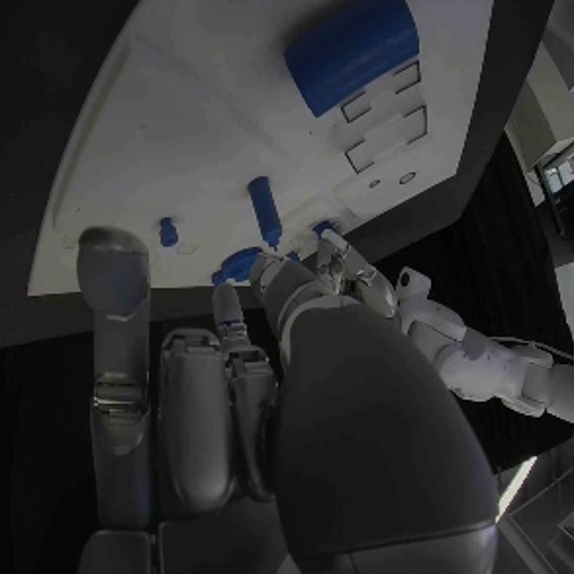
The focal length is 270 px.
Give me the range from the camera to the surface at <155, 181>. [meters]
Close to 0.145 m.
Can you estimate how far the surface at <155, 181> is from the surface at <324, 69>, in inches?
Approximately 4.2 in.
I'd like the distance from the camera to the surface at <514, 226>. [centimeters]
Approximately 110.5 cm.
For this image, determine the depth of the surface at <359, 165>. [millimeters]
208 mm or so.
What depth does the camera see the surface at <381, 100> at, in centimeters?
Maybe 15.5 cm.
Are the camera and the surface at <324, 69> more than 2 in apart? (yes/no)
yes
